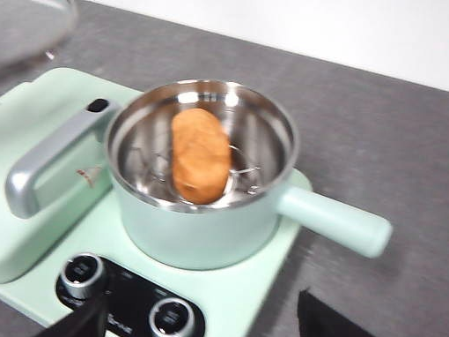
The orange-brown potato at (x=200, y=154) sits 21 centimetres from the gripper's fingertips.
